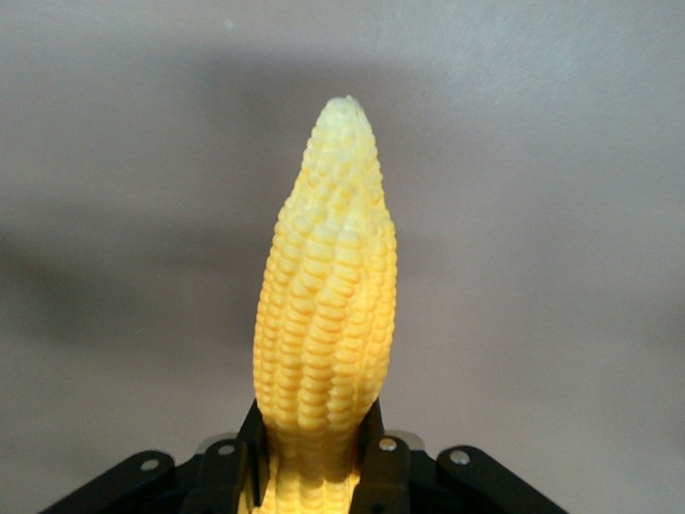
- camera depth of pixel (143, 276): 31.3 centimeters
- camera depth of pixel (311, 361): 11.7 centimeters
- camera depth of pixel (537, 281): 27.4 centimeters
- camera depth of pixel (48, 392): 38.4 centimeters
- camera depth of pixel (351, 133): 11.5 centimeters
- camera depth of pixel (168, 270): 30.7 centimeters
